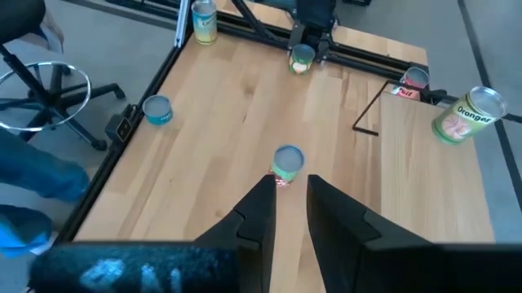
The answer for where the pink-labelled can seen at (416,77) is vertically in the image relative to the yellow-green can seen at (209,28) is down.
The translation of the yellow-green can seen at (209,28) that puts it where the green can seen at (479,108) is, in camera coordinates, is 51.8 centimeters right, 26.7 centimeters down and 29.2 centimeters back.
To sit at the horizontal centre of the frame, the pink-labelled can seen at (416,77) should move left.
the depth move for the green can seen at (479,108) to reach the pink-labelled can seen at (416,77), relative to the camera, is farther
